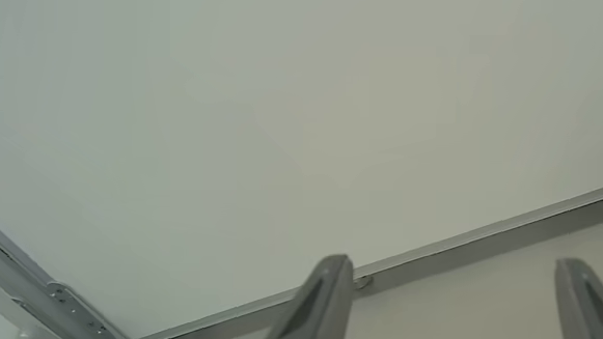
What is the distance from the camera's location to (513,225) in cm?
67.8

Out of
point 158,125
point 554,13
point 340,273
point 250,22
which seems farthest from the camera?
point 158,125

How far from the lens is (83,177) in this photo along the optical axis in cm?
75.6

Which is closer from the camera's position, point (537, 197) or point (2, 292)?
point (537, 197)

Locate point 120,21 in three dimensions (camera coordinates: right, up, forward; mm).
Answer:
(-187, 158, 633)

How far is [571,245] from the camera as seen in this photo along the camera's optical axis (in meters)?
0.664

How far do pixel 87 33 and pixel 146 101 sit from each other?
0.090m

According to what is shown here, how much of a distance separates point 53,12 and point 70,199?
0.254 m

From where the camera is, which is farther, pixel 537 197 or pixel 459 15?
pixel 537 197

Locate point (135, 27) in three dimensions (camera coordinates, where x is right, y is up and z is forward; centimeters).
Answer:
(-17.3, 15.2, 63.4)

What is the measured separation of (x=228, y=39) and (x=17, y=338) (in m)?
0.482

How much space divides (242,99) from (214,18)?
0.094m

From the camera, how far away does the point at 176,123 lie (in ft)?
2.261

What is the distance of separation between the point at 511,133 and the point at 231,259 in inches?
17.47

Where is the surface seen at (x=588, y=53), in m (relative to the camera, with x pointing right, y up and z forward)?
(0.327, 0.139, 0.543)

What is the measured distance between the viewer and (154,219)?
30.46 inches

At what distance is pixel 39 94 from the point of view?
69.9 cm

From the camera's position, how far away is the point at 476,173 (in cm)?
64.7

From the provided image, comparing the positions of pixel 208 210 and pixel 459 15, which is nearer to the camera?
pixel 459 15

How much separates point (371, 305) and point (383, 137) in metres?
0.301

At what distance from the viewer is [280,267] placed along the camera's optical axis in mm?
787

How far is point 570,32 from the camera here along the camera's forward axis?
1.765 feet

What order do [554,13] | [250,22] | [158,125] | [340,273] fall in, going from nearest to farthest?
[340,273]
[554,13]
[250,22]
[158,125]
